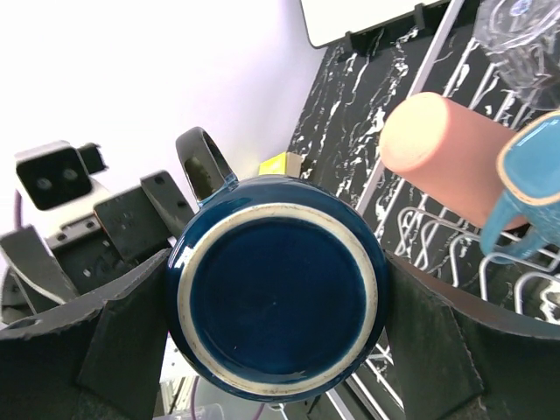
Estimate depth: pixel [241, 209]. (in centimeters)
11.2

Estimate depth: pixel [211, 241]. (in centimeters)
11.3

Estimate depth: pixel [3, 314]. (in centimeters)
27.4

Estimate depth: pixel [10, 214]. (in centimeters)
60.2

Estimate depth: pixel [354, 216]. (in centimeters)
12.0

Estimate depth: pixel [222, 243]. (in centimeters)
11.4

